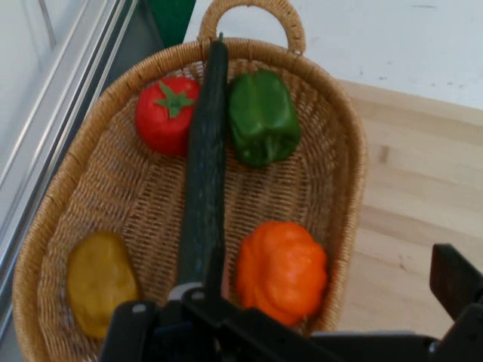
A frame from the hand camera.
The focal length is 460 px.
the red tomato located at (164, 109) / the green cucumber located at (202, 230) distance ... 0.13 metres
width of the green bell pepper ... 0.06 metres
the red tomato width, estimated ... 0.05 metres
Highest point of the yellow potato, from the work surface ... 0.07 metres
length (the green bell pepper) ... 0.09 metres
